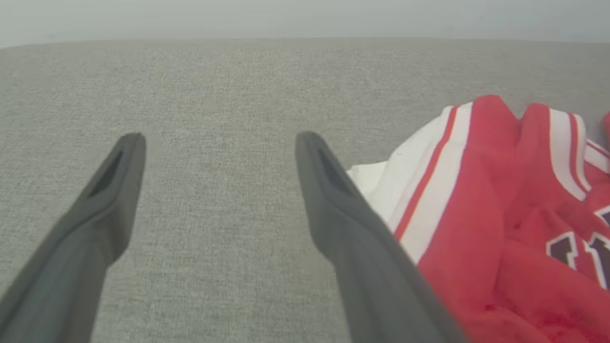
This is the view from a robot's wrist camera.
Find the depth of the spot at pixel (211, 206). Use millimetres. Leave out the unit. 220
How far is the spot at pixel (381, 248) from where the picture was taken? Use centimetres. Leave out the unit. 7.5
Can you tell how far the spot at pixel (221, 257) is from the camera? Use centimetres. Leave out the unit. 19.9
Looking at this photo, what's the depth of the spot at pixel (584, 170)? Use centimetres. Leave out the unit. 25.3
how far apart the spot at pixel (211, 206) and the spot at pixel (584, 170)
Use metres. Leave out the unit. 0.221
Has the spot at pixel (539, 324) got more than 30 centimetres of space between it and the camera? no
